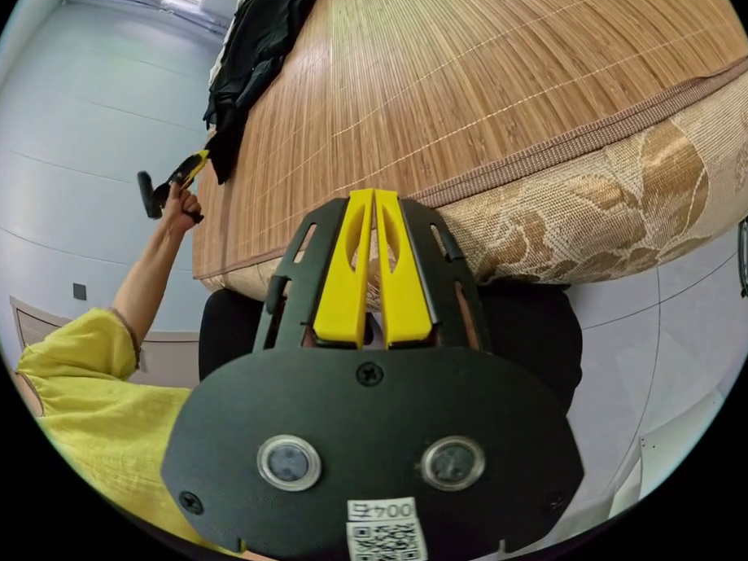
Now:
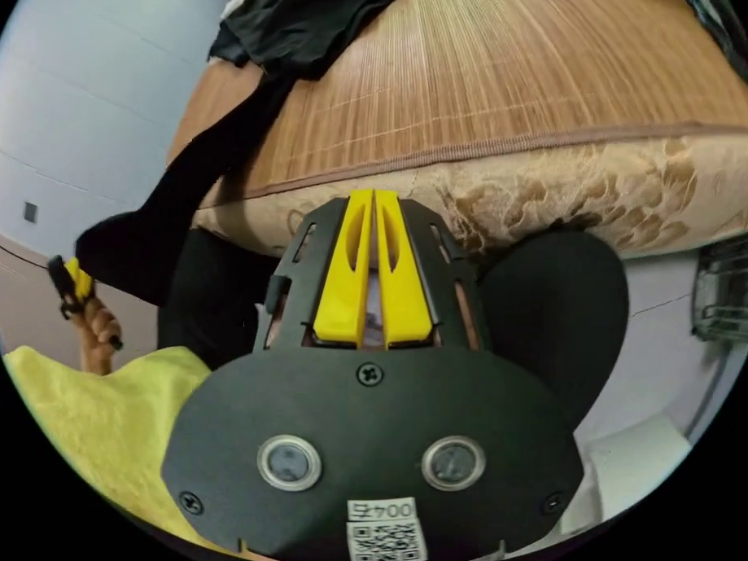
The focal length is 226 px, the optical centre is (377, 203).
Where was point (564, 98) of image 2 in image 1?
[456, 121]
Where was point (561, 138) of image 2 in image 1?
[450, 186]
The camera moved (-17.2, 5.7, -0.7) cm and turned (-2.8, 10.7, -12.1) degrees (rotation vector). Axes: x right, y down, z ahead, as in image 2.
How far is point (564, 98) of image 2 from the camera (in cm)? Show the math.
Same point in image 1: (456, 121)
Lens distortion: too large to triangulate
Estimated depth ≈ 19.5 cm
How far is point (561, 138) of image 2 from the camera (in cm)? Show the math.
Same point in image 1: (450, 186)
Lens distortion: too large to triangulate
Estimated depth ≈ 19.3 cm
